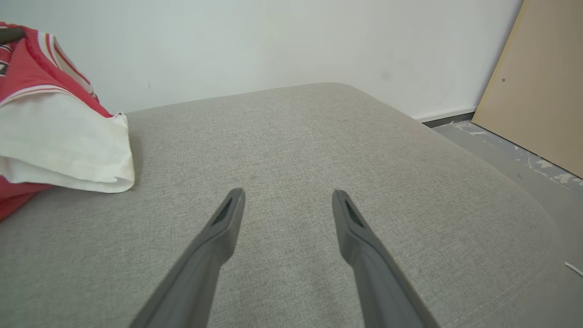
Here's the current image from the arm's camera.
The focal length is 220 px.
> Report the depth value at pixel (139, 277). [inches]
6.1in
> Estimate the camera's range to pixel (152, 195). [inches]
8.2in
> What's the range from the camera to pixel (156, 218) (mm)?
189mm
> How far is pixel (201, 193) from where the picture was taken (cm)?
21.0cm
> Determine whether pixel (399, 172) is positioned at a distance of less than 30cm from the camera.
Yes
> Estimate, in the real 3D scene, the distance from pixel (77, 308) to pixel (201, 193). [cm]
11.3cm
